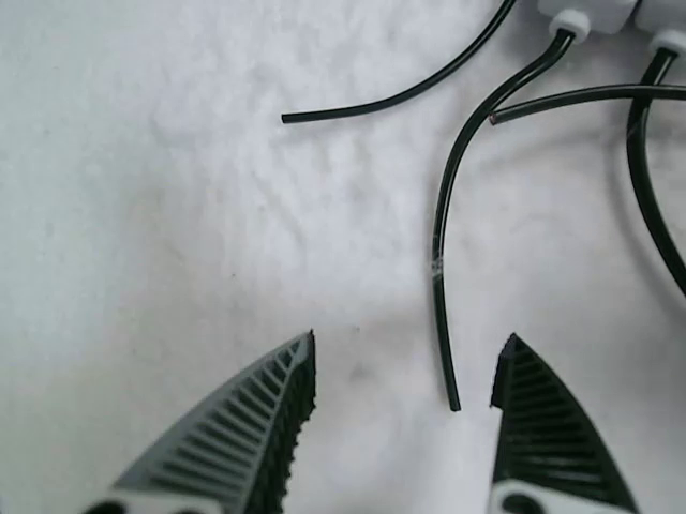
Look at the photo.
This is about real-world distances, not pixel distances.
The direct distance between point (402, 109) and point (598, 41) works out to 0.059 m.
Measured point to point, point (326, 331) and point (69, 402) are 0.095 m apart.
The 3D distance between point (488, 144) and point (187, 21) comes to 0.111 m.
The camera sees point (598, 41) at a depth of 0.142 m.
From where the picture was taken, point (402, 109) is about 0.152 m away.
